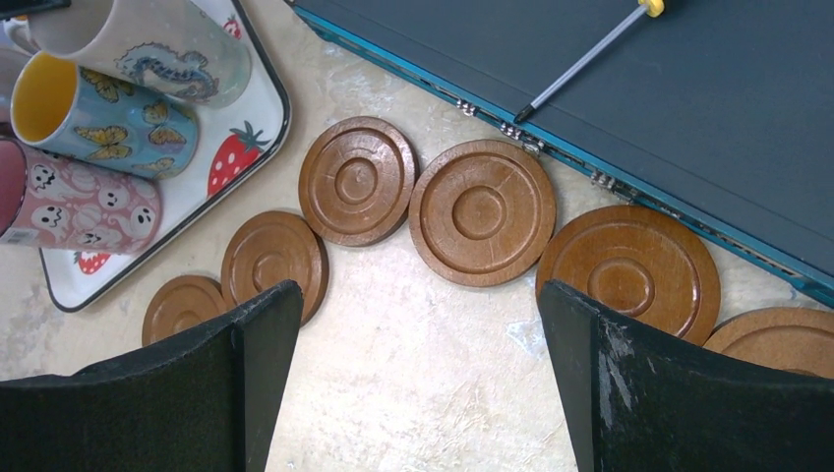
Do you know how wide the brown ringed coaster at [482, 210] is in m? No need to be exact. Leave out the unit. 0.11
